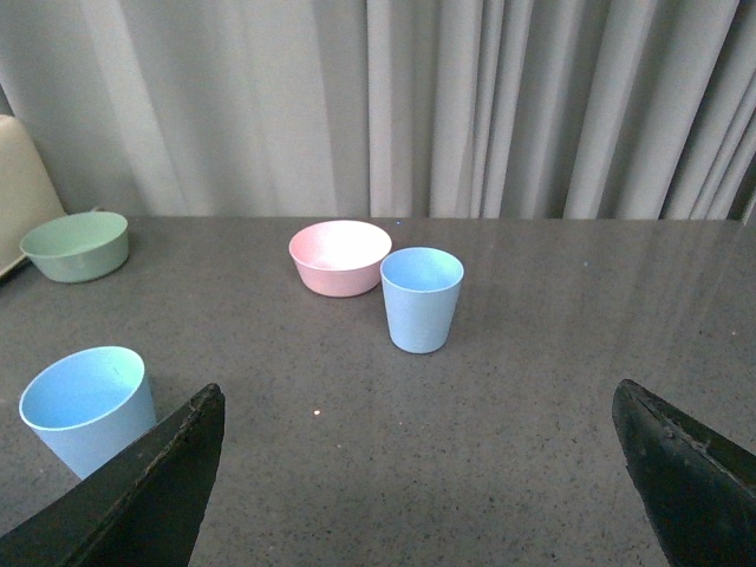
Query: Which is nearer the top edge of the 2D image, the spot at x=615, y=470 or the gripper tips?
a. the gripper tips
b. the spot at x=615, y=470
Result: a.
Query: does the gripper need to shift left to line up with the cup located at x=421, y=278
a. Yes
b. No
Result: b.
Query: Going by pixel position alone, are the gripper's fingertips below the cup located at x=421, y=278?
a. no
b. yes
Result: b.
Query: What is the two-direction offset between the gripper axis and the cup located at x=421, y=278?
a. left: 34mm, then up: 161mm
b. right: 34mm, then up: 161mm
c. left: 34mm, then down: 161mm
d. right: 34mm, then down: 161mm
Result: d.
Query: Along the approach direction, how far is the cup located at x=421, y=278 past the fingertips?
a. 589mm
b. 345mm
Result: b.
